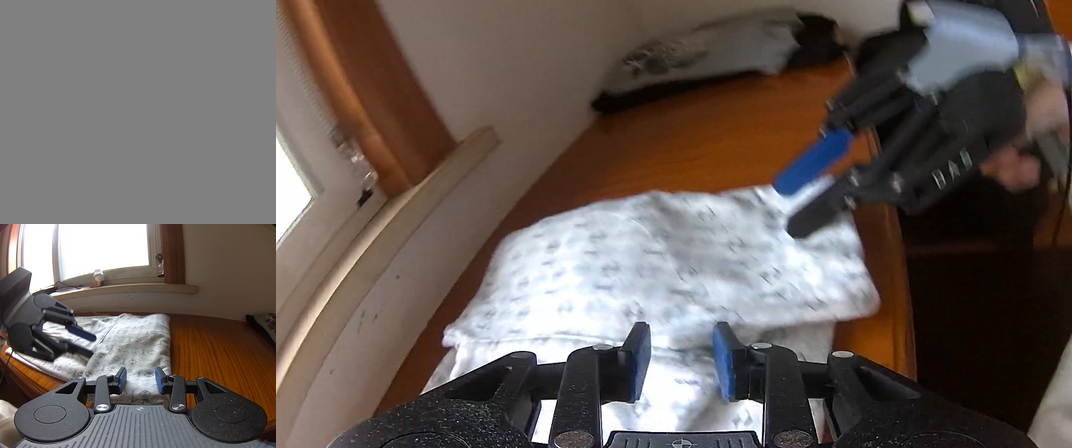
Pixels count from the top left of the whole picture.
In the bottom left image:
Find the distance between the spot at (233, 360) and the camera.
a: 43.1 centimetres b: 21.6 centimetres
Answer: b
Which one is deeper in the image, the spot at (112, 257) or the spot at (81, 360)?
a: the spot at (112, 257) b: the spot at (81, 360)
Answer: a
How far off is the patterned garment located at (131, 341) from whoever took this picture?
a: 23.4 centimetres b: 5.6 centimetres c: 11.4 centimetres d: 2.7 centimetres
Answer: a
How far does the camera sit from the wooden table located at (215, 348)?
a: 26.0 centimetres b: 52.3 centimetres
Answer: a
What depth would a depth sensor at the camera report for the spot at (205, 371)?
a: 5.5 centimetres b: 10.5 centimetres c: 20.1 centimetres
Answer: c
